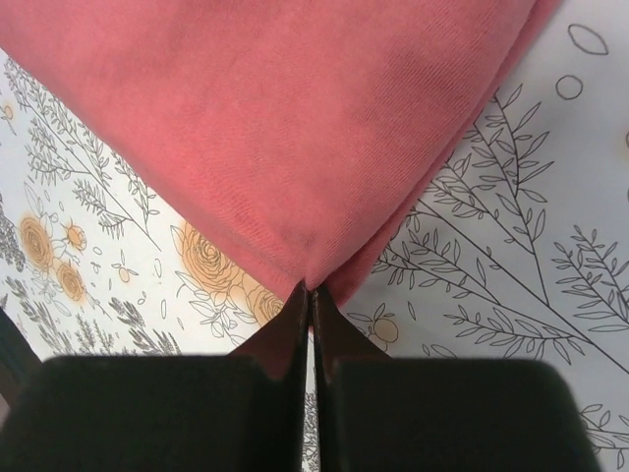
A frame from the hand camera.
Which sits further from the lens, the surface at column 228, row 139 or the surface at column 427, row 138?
It's the surface at column 228, row 139.
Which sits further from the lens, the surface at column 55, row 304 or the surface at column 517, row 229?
It's the surface at column 55, row 304.
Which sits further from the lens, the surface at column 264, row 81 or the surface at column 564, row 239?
It's the surface at column 264, row 81.
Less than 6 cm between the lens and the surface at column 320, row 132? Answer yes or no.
no
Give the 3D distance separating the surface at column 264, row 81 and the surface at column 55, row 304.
24.8 cm or so.
